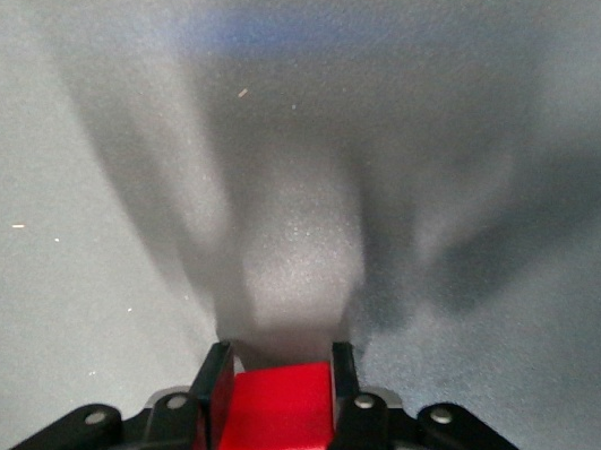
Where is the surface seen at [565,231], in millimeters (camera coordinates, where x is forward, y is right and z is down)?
(119, 73, 2)

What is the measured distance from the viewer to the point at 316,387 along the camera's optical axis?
0.145m

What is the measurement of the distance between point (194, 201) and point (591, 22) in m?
0.105

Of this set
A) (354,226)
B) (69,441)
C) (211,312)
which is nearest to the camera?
(69,441)

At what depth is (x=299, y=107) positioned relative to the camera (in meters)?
0.108

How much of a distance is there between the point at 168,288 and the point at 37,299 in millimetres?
49

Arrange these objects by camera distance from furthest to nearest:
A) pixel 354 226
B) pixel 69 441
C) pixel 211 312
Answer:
pixel 211 312, pixel 354 226, pixel 69 441

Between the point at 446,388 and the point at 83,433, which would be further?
the point at 446,388

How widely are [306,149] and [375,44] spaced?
30 millimetres

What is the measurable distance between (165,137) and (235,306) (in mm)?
60

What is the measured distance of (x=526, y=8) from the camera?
0.092 meters

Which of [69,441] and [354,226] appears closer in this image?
[69,441]

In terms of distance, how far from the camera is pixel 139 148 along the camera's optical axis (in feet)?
0.386

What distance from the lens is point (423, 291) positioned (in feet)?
0.442

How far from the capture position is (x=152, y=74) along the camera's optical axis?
0.107 meters

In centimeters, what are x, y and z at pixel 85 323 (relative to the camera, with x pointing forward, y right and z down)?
(15.6, -7.7, 3.5)

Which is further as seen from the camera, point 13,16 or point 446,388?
point 446,388

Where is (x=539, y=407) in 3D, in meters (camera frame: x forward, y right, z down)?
(0.158, 0.087, 0.066)

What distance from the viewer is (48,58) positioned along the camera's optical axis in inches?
4.20

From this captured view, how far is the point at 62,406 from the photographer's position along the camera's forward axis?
7.23 inches

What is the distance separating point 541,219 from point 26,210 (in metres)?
0.149

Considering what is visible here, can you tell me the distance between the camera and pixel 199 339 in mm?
155

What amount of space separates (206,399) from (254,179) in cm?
6.4
